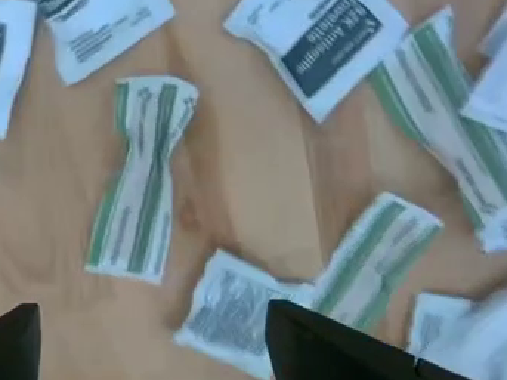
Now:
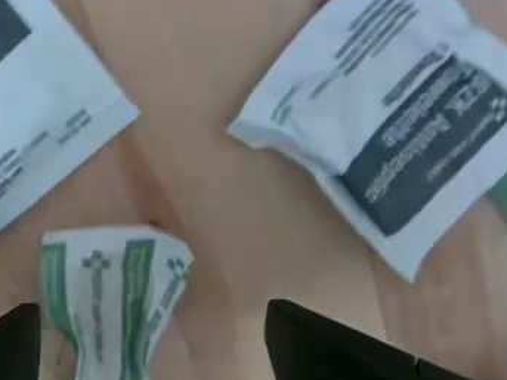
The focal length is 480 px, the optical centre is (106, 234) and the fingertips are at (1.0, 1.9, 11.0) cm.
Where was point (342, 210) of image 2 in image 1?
[284, 79]
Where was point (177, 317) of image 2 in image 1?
[187, 137]
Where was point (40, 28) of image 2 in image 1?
out of view
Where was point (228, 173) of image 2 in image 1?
[221, 51]
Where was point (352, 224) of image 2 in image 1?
[289, 87]
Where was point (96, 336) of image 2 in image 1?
[140, 141]
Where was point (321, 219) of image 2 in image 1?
[272, 85]
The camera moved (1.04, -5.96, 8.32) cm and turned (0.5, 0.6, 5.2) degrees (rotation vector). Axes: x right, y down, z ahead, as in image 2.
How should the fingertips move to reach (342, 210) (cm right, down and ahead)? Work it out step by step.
In image 1: (284, 79)
Lens distortion: small
Corrected for the turn = (284, 79) rotated by (-0.5, -0.6, -5.2) degrees = (263, 69)
Shift in y = 69 − 210 = -141 px
Pixels from centre = 69 − 234 = -165 px
Depth = (focal length × move down − pixels from centre × move ahead) ÷ shift = (480 × (-5.96) − (-165) × 8.32) ÷ (-141) = (-2860.8 − (-1372.8)) ÷ (-141) = -1488 ÷ (-141) = 10.6 cm
Right of the camera = (x − centre x) × depth ÷ focal length = (342 − 106) × 10.6 ÷ 480 = 5.2 cm
Down from the camera = (y − centre y) × depth ÷ focal length = (210 − 234) × 10.6 ÷ 480 = -0.5 cm
From the fingertips = (right, down, depth) − fingertips = (5.2, -0.5, 10.6) − (1.0, 1.9, 11.0) = (4.2, -2.4, -0.4) cm
Is that point where the fingertips would close? no
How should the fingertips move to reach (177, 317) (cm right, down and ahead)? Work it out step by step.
In image 1: (187, 137)
Lens distortion: small
Corrected for the turn = (187, 137) rotated by (-0.5, -0.6, -5.2) degrees = (173, 135)
Shift in y = 135 − 317 = -182 px
Pixels from centre = 135 − 234 = -99 px
Depth = (focal length × move down − pixels from centre × move ahead) ÷ shift = (480 × (-5.96) − (-99) × 8.32) ÷ (-182) = (-2860.8 − (-823.68)) ÷ (-182) = -2037.12 ÷ (-182) = 11.2 cm
Right of the camera = (x − centre x) × depth ÷ focal length = (177 − 106) × 11.2 ÷ 480 = 1.7 cm
Down from the camera = (y − centre y) × depth ÷ focal length = (317 − 234) × 11.2 ÷ 480 = 1.9 cm
From the fingertips = (right, down, depth) − fingertips = (1.7, 1.9, 11.2) − (1.0, 1.9, 11.0) = (0.7, 0.0, 0.2) cm
Is that point where the fingertips would close? yes
